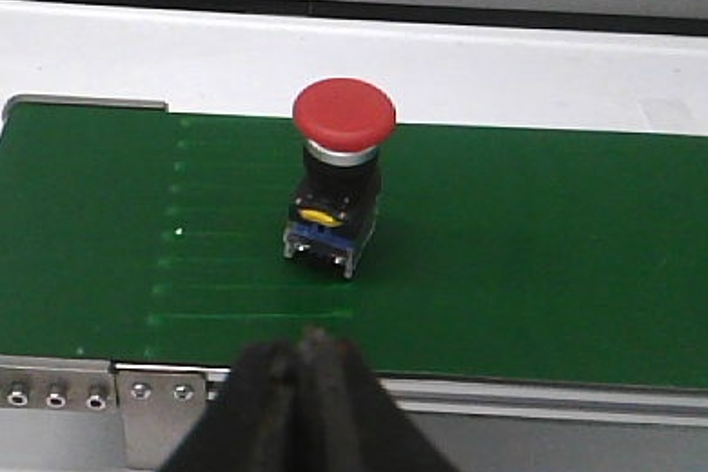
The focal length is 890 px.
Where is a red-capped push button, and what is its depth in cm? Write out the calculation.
Position in the image: (344, 115)
Edge pixels: (293, 115), (394, 115)
Apparent span = 394 − 293 = 101 px
True span ≈ 3.7 cm
Depth = focal length × true span / apparent span = 890 × 3.7 / 101 = 32.6 cm
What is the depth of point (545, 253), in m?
0.378
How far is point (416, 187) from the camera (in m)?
0.403
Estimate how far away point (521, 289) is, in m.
0.362
